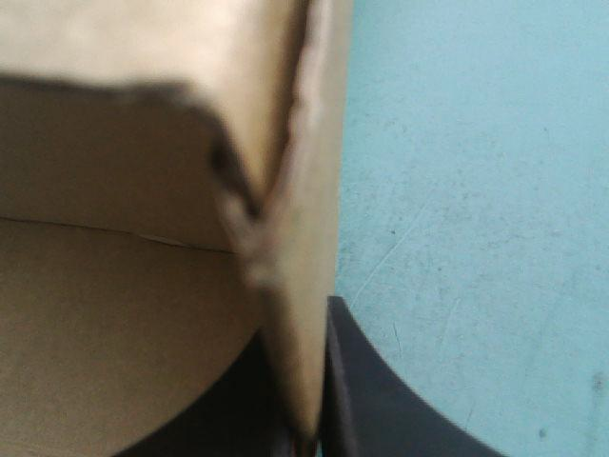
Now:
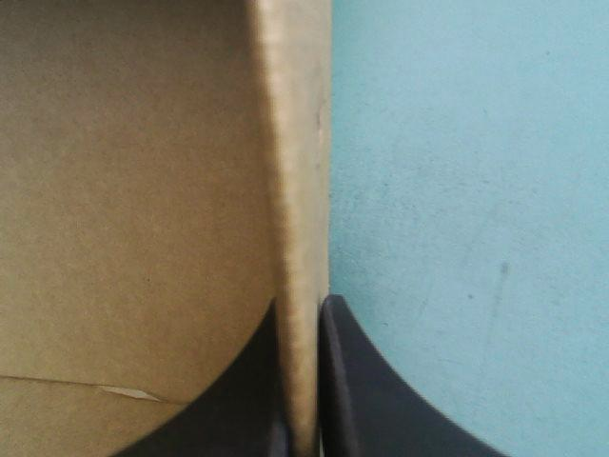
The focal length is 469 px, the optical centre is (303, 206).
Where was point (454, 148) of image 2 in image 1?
[501, 180]
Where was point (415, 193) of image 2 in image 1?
[442, 247]
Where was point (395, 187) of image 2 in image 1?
[409, 235]
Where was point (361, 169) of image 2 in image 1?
[356, 206]
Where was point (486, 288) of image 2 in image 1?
[570, 419]
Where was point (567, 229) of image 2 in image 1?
out of view
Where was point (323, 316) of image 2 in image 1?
on the gripper
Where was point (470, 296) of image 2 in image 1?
[543, 433]
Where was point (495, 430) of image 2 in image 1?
out of view
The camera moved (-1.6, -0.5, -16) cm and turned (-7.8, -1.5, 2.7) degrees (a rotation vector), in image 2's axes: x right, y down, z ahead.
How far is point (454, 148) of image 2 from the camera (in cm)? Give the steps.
Same point in image 1: (501, 180)
Lens distortion: small
Corrected for the turn = (501, 180) rotated by (7.8, 1.5, -2.7) degrees = (516, 104)
Disparity in x = 516 - 454 = 62 px
Pixels from centre = 516 - 303 = 213 px
Depth = (focal length · move right - pixels from centre · move ahead) / disparity = (469 · (-1.6) - 213 · (-16)) / 62 = (-750.4 - (-3408)) / 62 = 2657.6 / 62 = 42.9 cm
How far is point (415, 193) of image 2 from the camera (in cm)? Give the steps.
Same point in image 1: (442, 247)
Lens distortion: small
Corrected for the turn = (442, 247) rotated by (7.8, 1.5, -2.7) degrees = (456, 176)
Disparity in x = 456 - 415 = 41 px
Pixels from centre = 456 - 303 = 153 px
Depth = (focal length · move right - pixels from centre · move ahead) / disparity = (469 · (-1.6) - 153 · (-16)) / 41 = (-750.4 - (-2448)) / 41 = 1697.6 / 41 = 41.4 cm
